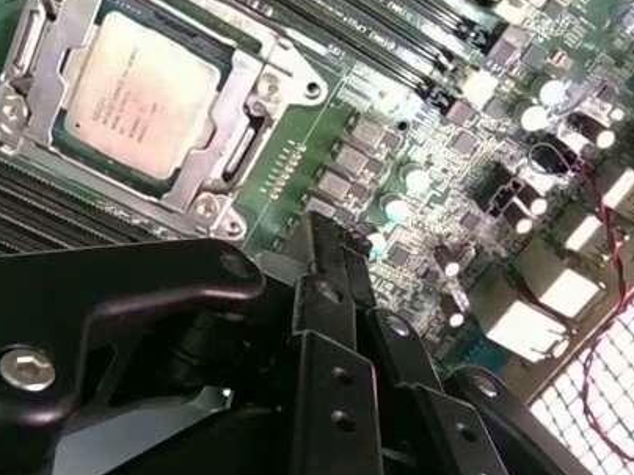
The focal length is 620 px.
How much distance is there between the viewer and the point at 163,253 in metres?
0.10

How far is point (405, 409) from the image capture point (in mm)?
100

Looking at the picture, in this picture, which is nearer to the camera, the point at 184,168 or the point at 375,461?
the point at 375,461

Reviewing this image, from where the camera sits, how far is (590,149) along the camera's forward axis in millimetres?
217

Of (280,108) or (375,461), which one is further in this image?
(280,108)

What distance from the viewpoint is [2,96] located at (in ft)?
0.64

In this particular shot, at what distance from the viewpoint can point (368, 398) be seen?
0.298 ft

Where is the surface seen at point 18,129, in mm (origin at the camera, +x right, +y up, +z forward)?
(-98, 36, 201)

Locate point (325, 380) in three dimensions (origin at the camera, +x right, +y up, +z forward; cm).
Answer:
(0.1, -2.1, 9.0)

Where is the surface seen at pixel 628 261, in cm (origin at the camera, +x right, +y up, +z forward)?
(10.2, -0.8, 20.9)

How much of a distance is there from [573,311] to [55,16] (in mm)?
189

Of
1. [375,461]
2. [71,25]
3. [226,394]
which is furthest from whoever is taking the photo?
[71,25]

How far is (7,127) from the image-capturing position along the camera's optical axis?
20.1 cm

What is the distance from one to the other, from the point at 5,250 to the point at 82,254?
0.15 m

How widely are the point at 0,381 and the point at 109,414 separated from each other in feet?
0.11

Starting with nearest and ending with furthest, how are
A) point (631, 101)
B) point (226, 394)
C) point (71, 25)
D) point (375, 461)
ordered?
point (375, 461) → point (226, 394) → point (71, 25) → point (631, 101)

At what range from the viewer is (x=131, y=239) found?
222 mm

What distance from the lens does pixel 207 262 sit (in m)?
0.11

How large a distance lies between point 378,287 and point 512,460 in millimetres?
134

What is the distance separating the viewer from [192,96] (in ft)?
0.64

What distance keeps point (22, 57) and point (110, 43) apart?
0.03 m

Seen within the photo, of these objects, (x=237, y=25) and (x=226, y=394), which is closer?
(x=226, y=394)

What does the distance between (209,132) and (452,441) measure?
141 millimetres
